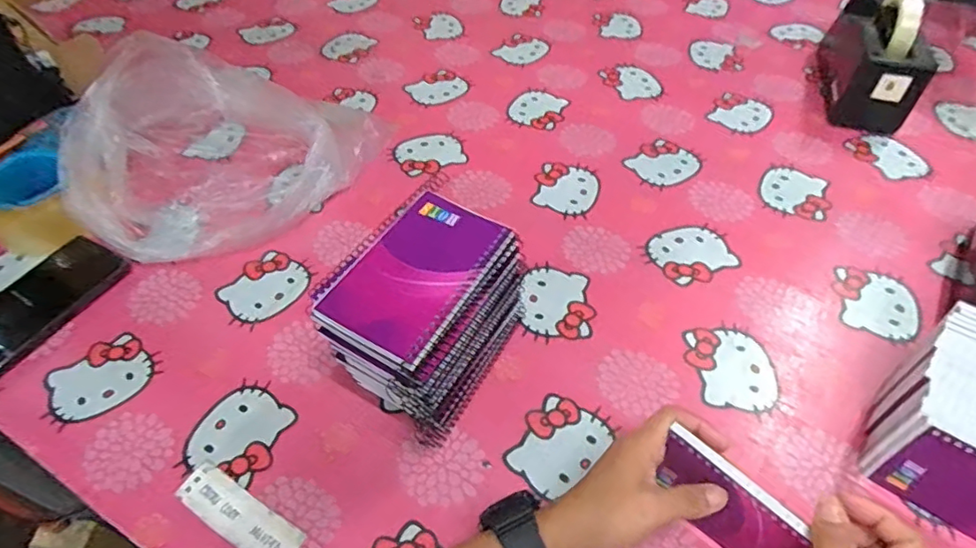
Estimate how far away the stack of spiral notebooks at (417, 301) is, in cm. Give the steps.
Opposite edges: (507, 226), (360, 386)
Real size ≈ 17.2 cm
Apparent size = sqrt((507 - 360)^2 + (386 - 226)^2) = 217 px
Focal length ≈ 560 px
Distance from the camera = focal length * real size / apparent size = 560 * 17.2 / 217 = 44.4 cm
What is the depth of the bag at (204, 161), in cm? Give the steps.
Opposite edges: (86, 89), (348, 187)
Real size ≈ 30.5 cm
Apparent size = sqrt((348 - 86)^2 + (187 - 89)^2) = 280 px
Distance from the camera = focal length * real size / apparent size = 560 * 30.5 / 280 = 61.0 cm
